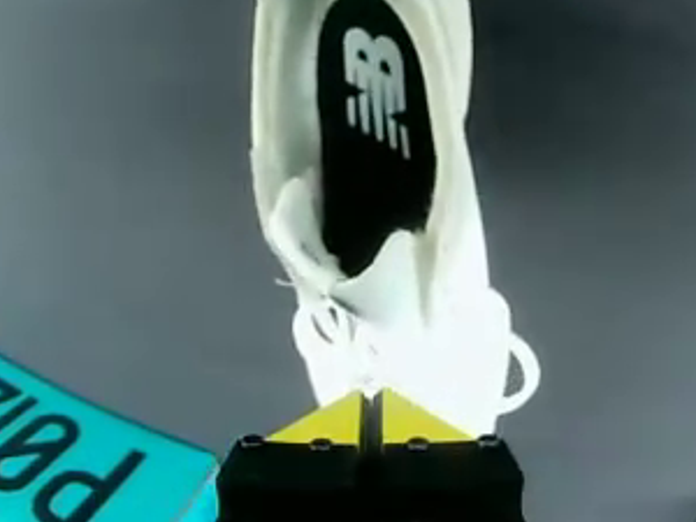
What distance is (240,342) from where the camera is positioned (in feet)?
1.02

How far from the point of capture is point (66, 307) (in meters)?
0.35

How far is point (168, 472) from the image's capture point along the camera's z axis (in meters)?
0.32

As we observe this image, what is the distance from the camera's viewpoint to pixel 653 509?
0.929 ft

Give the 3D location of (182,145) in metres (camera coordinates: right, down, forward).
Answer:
(-0.102, -0.069, 0.282)

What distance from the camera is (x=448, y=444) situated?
3.41 inches

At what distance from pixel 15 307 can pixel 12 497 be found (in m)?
0.18

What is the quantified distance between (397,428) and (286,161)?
0.406ft

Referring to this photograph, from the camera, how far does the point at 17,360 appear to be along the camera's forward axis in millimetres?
392

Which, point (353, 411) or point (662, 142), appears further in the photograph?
point (662, 142)

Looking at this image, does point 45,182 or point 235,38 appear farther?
point 45,182

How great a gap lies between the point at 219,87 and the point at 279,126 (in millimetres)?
107

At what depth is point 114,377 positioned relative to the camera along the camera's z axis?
0.35 meters

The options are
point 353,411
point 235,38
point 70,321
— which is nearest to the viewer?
point 353,411

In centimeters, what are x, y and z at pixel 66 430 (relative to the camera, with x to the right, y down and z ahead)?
(-22.8, 14.3, 33.4)

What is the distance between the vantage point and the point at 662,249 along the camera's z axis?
9.19 inches

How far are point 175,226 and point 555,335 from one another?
9.46 inches

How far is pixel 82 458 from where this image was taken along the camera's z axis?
1.025 ft

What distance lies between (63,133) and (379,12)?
247 millimetres

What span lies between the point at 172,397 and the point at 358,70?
270 millimetres

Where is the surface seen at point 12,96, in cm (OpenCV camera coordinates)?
(-27.1, -12.1, 30.9)

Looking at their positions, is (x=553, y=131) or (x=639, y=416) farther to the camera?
(x=639, y=416)

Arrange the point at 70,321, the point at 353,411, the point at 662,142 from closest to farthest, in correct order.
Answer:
the point at 353,411
the point at 662,142
the point at 70,321
